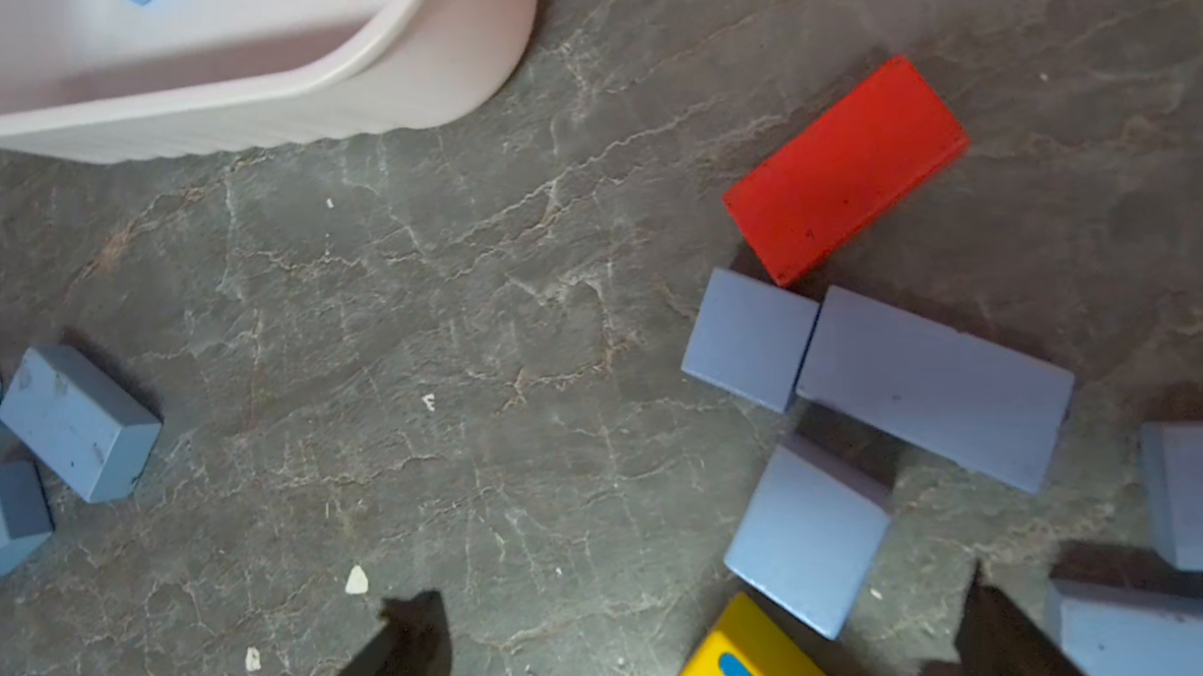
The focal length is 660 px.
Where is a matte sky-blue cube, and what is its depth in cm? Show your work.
Location: (817, 519)
Edges: (749, 504), (871, 565)
Span in pixels = sqrt((871 - 749)^2 + (565 - 504)^2) = 136 px
Actual span: about 3.0 cm
Distance = focal length * actual span / span in pixels = 660 * 3.0 / 136 = 14.6 cm
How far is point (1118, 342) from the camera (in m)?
0.166
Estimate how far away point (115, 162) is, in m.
0.273
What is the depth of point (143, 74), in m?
0.271
